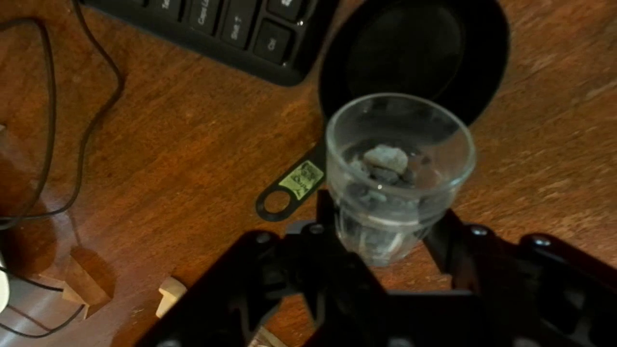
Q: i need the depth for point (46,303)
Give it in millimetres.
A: 393 mm
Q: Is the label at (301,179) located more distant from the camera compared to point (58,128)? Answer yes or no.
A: no
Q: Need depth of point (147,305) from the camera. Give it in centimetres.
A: 36.0 cm
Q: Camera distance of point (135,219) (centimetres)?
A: 30.1 cm
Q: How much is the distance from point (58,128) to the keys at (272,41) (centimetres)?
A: 19.0 cm
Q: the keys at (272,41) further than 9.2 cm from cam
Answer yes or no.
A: yes
